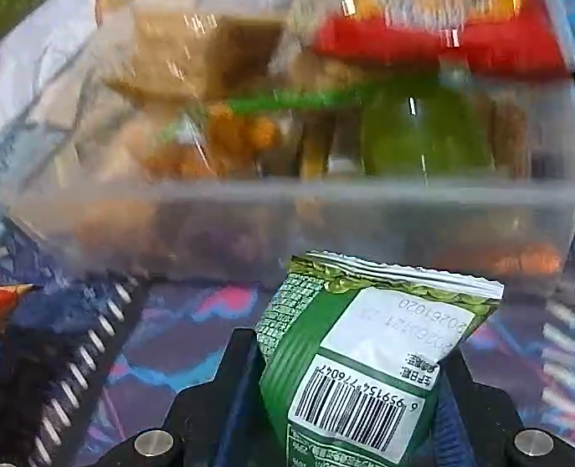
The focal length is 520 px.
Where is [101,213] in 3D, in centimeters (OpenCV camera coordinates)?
(-7.7, -0.8, 20.4)

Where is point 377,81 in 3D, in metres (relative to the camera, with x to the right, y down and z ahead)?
(0.031, -0.054, 0.176)

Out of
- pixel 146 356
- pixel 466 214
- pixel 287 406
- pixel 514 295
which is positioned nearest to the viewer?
pixel 287 406

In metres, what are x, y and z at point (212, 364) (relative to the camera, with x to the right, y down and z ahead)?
(-0.031, 0.053, 0.204)

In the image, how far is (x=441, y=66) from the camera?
5.78 inches

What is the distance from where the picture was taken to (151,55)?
0.712ft

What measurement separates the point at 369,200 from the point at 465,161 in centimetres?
3.6

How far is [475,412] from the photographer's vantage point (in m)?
0.082

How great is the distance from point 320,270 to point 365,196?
0.130ft

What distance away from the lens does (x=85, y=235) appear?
22.8 cm

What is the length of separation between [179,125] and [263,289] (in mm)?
77

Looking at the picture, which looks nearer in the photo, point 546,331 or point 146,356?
point 546,331

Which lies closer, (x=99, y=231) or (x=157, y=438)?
(x=157, y=438)

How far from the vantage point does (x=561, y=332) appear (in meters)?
0.169

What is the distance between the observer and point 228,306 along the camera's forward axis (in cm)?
22.1

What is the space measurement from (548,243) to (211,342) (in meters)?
0.137

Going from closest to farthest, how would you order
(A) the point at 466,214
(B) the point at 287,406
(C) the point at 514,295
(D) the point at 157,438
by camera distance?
(D) the point at 157,438 → (B) the point at 287,406 → (A) the point at 466,214 → (C) the point at 514,295

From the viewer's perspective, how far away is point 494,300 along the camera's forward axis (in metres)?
0.105

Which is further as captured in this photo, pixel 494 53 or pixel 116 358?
pixel 116 358

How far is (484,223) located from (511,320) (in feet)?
0.159

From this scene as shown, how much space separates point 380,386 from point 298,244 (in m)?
0.098

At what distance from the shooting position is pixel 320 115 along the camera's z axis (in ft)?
0.743

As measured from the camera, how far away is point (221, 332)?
214mm
